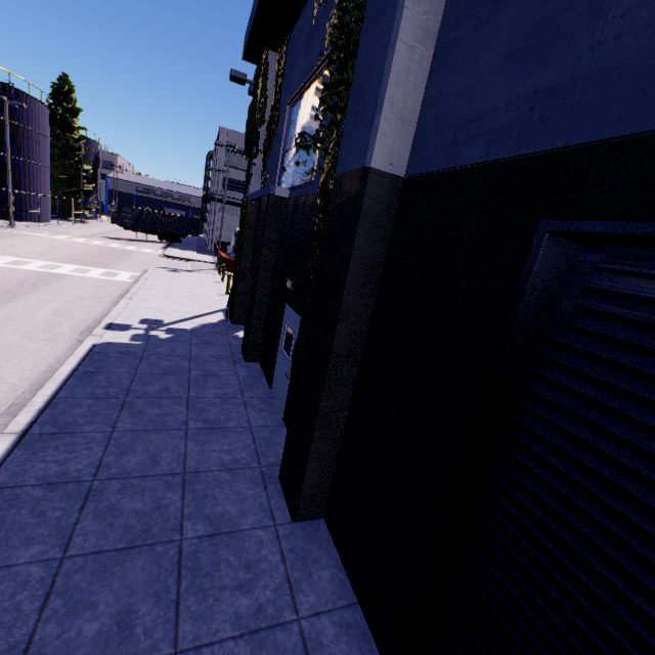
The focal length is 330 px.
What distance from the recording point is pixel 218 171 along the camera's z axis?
1580 inches

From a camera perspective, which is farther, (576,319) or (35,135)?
(35,135)

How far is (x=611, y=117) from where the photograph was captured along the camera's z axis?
6.27 ft

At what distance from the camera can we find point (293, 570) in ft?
13.7

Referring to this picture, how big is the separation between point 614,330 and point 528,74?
1961 mm

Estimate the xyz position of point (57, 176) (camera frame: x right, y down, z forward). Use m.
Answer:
(-35.74, -20.01, 43.41)

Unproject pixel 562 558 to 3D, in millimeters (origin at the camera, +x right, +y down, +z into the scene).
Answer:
(1570, 1543, 2189)

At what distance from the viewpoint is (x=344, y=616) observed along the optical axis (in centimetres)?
377

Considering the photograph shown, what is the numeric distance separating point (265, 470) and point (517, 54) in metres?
6.23

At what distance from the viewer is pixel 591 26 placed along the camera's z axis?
2057 mm

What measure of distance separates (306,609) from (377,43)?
6448 millimetres

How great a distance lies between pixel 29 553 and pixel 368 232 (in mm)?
5397

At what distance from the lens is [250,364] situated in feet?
33.0

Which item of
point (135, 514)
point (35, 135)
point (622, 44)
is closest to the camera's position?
point (622, 44)

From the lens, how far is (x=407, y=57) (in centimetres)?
343

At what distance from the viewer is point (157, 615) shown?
3426 mm

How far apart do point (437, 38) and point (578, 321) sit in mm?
3312

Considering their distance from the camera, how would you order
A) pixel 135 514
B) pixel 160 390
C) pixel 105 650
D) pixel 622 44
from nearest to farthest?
pixel 622 44
pixel 105 650
pixel 135 514
pixel 160 390

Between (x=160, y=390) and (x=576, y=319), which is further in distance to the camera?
(x=160, y=390)

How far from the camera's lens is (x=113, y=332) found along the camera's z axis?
10430mm

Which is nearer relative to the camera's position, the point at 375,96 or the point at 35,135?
the point at 375,96

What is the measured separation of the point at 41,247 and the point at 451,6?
97.1 ft

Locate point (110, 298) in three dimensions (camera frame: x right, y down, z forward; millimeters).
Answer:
(-9800, -1314, 14758)
